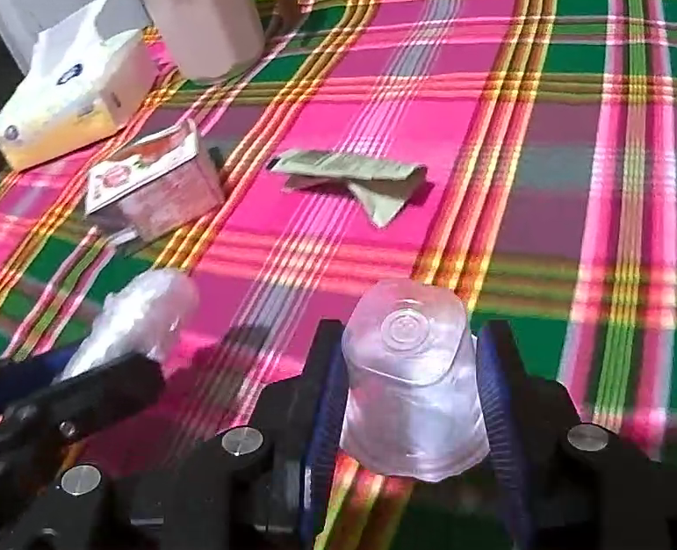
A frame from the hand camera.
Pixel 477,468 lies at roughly 17 cm from the camera.
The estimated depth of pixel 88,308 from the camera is 28 cm.
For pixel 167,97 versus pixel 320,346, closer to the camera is pixel 320,346.
